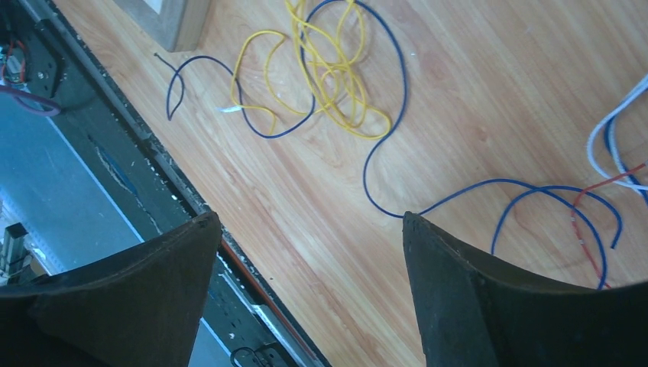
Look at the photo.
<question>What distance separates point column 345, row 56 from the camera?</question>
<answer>21.9 centimeters</answer>
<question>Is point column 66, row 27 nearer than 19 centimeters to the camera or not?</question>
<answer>no</answer>
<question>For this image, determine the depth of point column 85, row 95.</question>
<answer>38.7 centimeters</answer>
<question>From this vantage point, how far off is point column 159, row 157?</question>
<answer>37.6 centimeters</answer>
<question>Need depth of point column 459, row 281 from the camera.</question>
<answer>8.4 centimeters</answer>
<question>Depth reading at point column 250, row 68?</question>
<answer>26.0 centimeters</answer>
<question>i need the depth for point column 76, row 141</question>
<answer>43.2 centimeters</answer>
